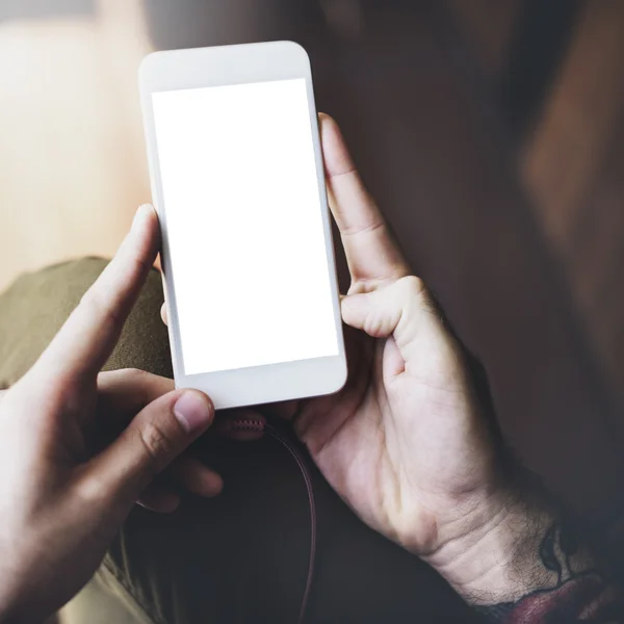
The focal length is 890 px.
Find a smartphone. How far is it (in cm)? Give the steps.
Position in the image: (242, 223)
Edge pixels: (217, 48), (267, 400)
Size in the image = √((267 − 217)² + (400 − 48)²) = 356 px
Actual size ≈ 13.7 cm
Depth = focal length × actual size / size in the image = 890 × 13.7 / 356 = 34.2 cm
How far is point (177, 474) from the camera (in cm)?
34.4
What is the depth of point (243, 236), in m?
0.344
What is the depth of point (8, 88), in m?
0.351
